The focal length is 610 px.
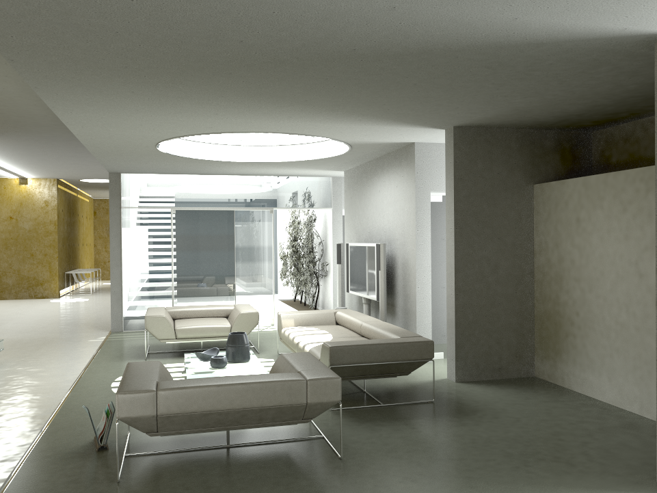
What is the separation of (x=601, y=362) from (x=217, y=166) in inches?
248

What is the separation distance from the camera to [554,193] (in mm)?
6251

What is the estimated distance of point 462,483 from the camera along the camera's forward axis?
376 cm

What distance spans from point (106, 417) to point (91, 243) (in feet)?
68.3

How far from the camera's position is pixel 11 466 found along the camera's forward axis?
412 cm

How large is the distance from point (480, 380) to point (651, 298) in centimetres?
207

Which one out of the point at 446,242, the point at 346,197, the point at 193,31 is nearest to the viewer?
the point at 193,31

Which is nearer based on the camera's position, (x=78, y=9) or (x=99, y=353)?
(x=78, y=9)

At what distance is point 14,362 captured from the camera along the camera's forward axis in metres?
7.73

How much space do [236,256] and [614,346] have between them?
6831 mm

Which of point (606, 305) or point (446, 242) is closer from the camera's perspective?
point (606, 305)

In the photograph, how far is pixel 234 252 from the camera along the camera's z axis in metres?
10.8

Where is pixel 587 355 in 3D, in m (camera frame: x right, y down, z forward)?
(2.47, 1.04, 5.78)

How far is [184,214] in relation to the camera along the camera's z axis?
1055 centimetres

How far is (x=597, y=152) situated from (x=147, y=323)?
19.0ft

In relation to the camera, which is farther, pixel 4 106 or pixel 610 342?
pixel 4 106

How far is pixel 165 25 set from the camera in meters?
3.33

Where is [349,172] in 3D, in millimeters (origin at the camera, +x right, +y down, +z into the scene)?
(353, -1231, 10107)

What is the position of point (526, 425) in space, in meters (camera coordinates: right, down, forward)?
(1.60, 1.45, 4.89)

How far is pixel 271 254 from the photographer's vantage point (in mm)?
10927

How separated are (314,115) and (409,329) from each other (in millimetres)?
3166

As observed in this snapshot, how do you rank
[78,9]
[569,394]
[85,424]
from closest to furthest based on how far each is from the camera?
[78,9] → [85,424] → [569,394]

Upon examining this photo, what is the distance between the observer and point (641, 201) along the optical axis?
201 inches
